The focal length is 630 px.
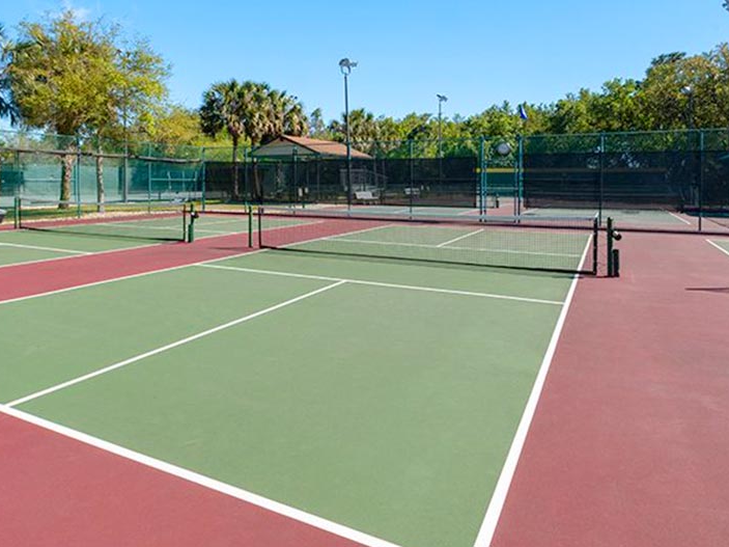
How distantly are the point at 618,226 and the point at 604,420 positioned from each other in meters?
18.5

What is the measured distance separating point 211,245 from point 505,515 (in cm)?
1368

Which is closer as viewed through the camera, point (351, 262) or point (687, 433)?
point (687, 433)

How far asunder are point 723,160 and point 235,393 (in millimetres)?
24167

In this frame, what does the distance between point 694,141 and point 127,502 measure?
33.2 metres

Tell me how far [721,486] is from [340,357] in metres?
3.44

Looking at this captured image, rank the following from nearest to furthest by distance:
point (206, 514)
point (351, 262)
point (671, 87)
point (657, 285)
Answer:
point (206, 514) < point (657, 285) < point (351, 262) < point (671, 87)

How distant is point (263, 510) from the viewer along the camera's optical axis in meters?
3.33

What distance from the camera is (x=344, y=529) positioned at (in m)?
3.14

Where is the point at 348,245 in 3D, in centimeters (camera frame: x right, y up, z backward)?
(-40, 71, -1606)

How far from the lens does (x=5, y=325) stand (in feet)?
24.4

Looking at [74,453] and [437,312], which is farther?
[437,312]

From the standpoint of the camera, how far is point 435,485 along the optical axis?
361 centimetres

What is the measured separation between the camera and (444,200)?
87.5ft

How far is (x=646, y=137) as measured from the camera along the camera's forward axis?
1537 inches

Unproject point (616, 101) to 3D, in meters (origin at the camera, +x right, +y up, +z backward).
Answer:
(19.34, 13.21, -48.58)

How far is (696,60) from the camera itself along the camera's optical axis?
38549 millimetres

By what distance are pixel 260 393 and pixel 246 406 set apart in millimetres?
285

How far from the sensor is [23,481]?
365cm

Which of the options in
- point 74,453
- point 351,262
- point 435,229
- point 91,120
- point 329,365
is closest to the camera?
point 74,453

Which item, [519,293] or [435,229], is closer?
[519,293]

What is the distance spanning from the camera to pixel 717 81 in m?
37.5

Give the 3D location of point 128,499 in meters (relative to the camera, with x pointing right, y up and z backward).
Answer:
(-1.28, -1.23, -3.43)
